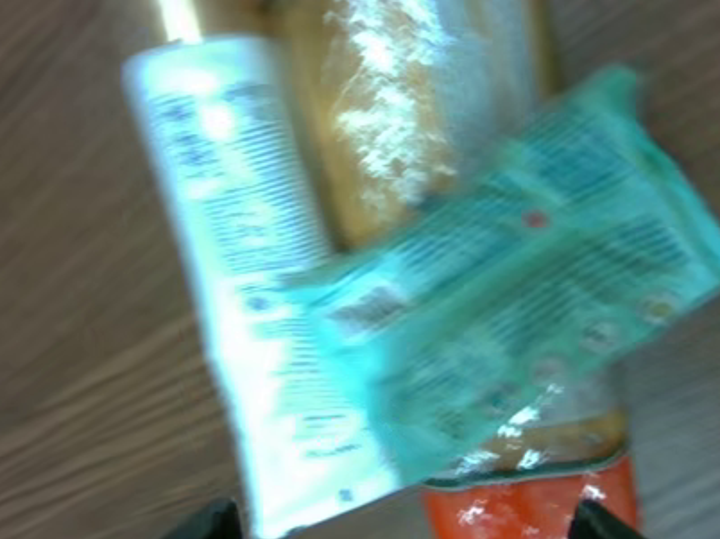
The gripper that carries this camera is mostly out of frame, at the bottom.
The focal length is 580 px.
I need to move sideways to line up with the green packet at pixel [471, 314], and the move is 0.02 meters right.
Counting only the direction the gripper points, the green packet is ahead of the jaw tips by 0.09 meters.
